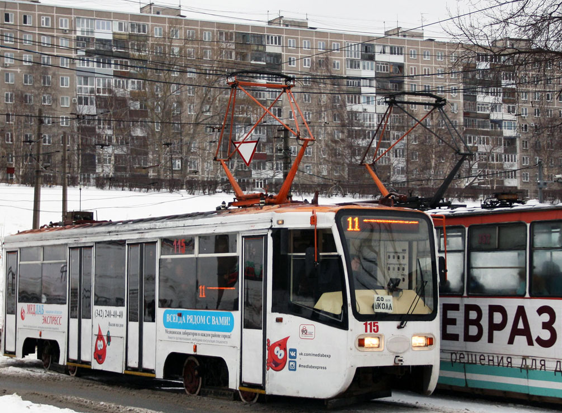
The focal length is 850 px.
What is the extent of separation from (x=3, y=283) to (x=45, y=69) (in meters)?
64.3

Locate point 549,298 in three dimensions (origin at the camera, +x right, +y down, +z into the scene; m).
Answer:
(3.61, 1.24, 11.49)

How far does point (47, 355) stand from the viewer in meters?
16.4

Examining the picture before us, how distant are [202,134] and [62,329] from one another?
2200 inches

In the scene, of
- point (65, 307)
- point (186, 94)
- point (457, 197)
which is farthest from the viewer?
point (186, 94)

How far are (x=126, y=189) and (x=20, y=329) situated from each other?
4769 centimetres

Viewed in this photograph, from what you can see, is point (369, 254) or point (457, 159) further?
point (457, 159)

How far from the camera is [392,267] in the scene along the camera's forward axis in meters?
10.9

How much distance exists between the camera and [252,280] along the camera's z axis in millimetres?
11280

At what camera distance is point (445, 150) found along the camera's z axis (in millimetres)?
60484

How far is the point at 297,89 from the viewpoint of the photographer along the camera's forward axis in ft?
258

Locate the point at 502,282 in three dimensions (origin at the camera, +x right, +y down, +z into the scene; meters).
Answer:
(3.18, 1.10, 12.24)

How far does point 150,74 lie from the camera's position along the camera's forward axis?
6797 cm

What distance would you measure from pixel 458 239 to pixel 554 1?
24.9 ft

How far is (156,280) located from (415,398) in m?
4.32

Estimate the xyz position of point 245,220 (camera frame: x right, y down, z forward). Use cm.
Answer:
(-48, 19, 1149)

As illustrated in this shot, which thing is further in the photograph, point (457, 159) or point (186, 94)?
point (186, 94)

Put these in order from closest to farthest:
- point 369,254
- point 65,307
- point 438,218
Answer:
point 369,254
point 438,218
point 65,307

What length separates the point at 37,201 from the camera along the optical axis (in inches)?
1313

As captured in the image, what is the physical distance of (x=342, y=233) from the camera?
10.6 m

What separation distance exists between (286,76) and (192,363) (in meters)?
5.83

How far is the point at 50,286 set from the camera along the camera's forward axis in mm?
16209

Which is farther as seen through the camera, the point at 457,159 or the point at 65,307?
the point at 457,159
